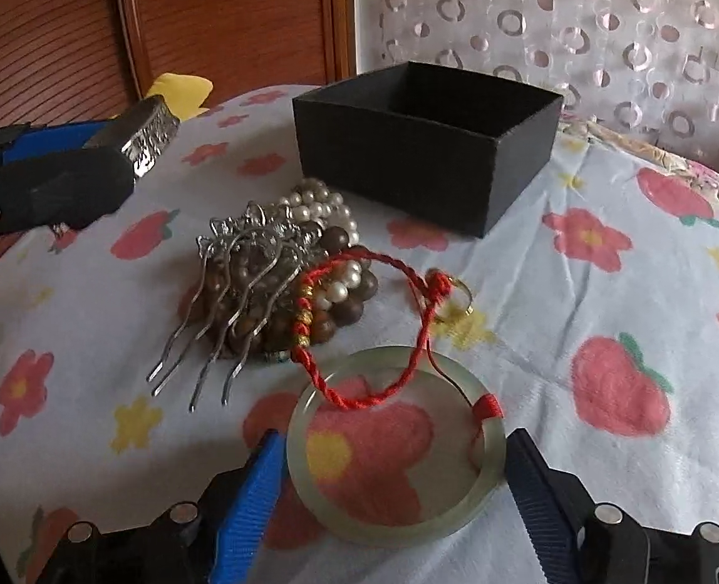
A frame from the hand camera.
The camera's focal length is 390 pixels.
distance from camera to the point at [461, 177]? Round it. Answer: around 17 centimetres
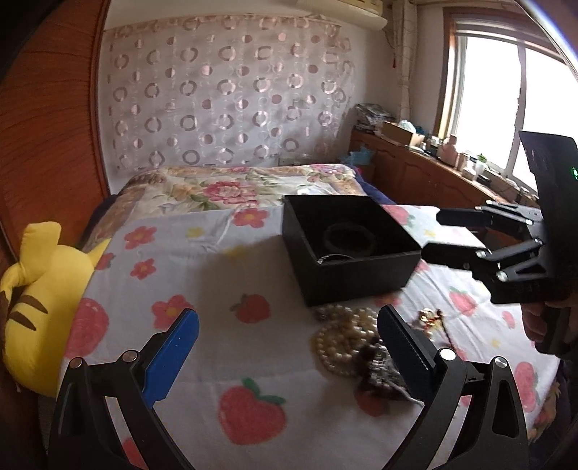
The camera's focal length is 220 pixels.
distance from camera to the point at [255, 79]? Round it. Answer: around 151 centimetres
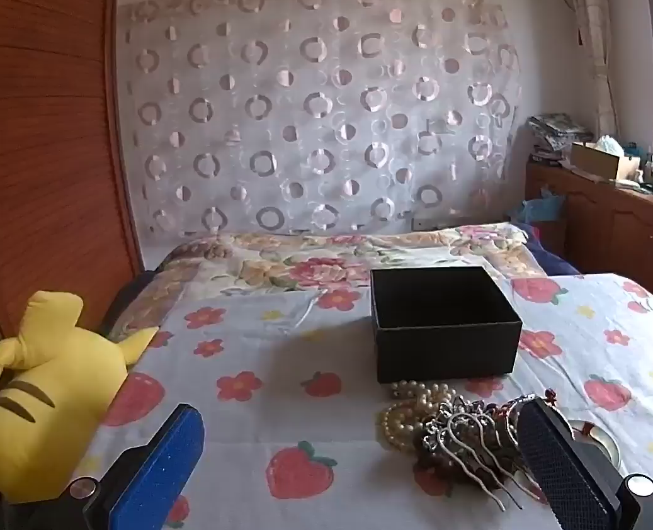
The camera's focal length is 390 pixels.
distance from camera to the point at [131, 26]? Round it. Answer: around 176 centimetres
